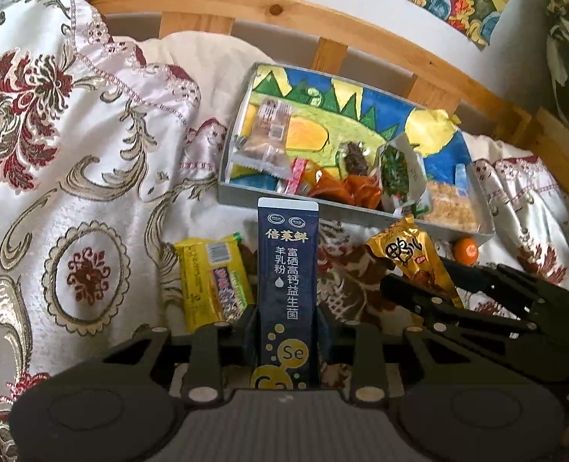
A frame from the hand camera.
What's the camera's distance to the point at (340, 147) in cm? 36
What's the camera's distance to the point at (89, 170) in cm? 18
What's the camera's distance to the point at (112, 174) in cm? 20
